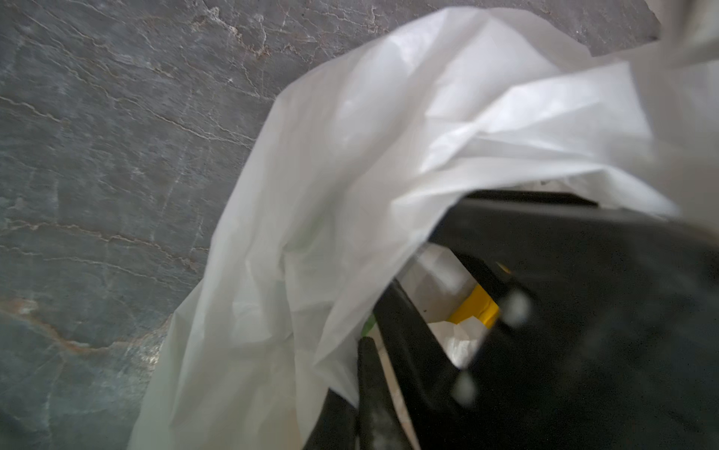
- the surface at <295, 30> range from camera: 16.9 centimetres
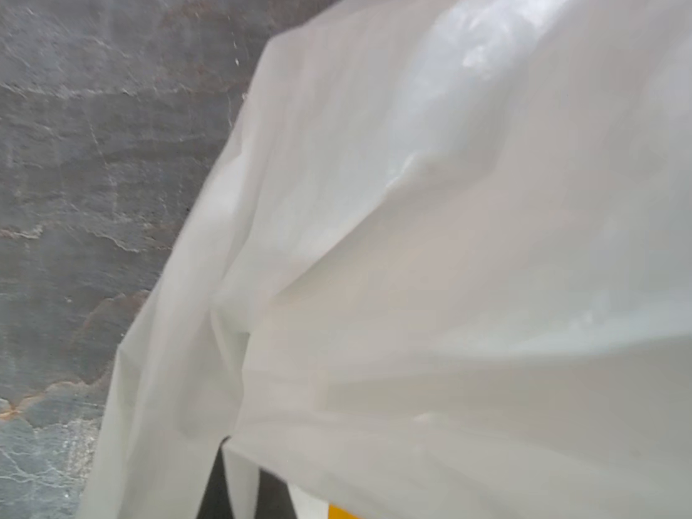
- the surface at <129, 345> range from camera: 15.9 centimetres
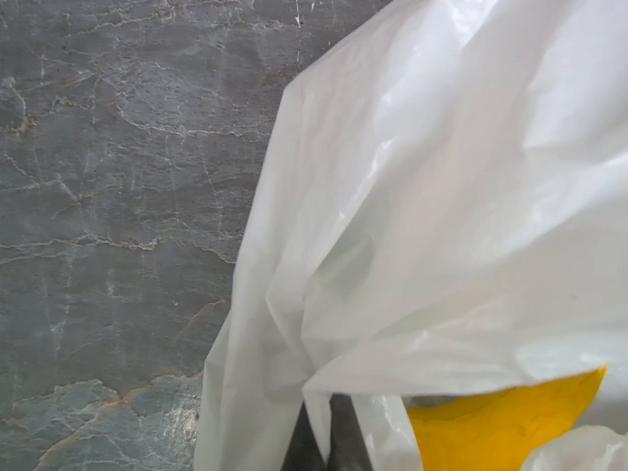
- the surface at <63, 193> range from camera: 14.9 centimetres
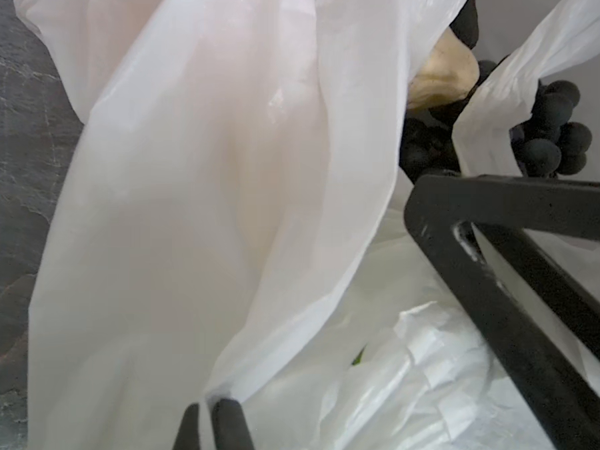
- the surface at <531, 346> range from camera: 11.4 centimetres
